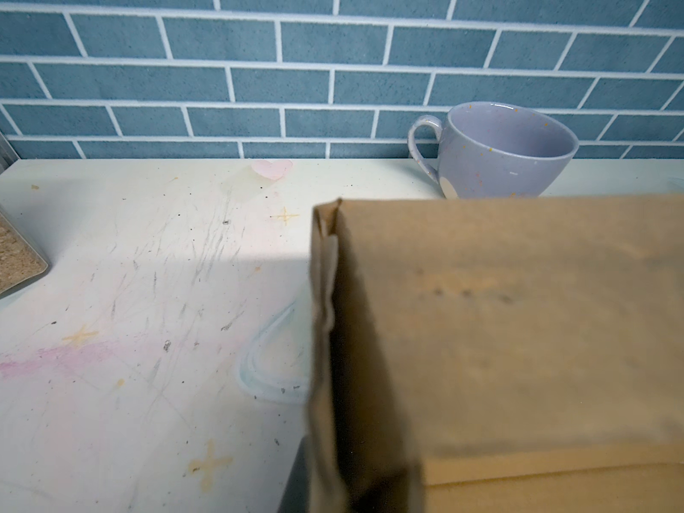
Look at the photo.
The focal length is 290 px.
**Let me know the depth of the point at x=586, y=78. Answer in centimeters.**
42.0

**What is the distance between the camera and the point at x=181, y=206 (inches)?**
12.1

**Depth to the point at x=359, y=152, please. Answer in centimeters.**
44.4

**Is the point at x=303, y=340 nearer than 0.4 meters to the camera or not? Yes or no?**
Yes

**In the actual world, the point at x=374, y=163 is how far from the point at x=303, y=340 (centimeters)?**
26.9

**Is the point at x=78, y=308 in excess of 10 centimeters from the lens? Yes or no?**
Yes

